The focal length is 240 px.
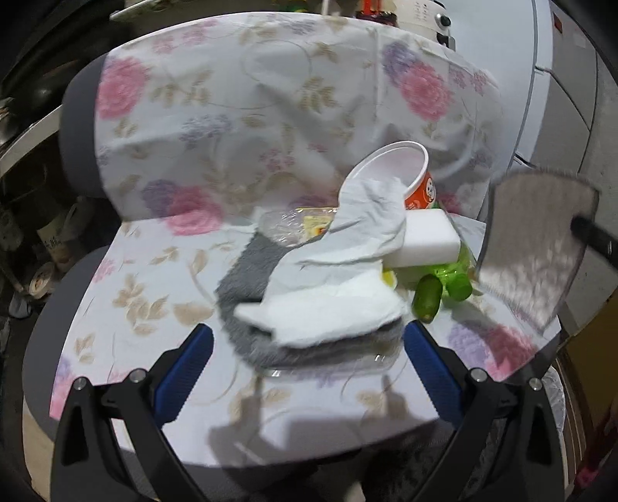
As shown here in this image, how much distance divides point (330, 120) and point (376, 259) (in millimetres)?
220

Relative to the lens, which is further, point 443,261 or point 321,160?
point 321,160

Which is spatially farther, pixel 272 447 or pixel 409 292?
pixel 409 292

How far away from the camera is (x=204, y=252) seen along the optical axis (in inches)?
12.07

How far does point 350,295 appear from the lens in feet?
0.584

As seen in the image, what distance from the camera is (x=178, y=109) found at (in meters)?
0.243

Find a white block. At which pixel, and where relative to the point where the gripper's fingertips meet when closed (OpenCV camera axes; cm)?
[425, 239], offset (11.7, -5.5, 8.7)

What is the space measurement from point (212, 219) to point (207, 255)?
0.299ft

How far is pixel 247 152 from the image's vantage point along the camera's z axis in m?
0.302

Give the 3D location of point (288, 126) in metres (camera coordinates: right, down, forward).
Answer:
(-0.027, -0.187, 0.294)

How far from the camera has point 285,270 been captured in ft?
0.685

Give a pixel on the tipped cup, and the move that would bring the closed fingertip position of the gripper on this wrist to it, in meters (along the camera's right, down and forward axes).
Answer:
(401,173), offset (0.142, -0.166, 0.194)

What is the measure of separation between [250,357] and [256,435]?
0.219 ft

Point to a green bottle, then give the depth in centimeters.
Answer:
[452,281], 23.4 centimeters

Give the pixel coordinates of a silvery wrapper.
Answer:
(537, 243)

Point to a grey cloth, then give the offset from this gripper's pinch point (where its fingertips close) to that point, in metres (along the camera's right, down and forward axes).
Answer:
(247, 278), offset (-0.053, -0.019, 0.073)

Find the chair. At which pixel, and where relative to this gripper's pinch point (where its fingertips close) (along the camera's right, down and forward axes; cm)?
[162,278], offset (-19.1, -1.1, 13.9)

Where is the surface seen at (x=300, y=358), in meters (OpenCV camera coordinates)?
(-0.006, 0.074, 0.169)

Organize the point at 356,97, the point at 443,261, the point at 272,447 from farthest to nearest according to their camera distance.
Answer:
the point at 356,97
the point at 443,261
the point at 272,447

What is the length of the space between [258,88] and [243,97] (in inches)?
0.94

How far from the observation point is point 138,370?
0.063m

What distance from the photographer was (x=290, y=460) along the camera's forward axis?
0.133 m

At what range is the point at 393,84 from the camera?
283 mm
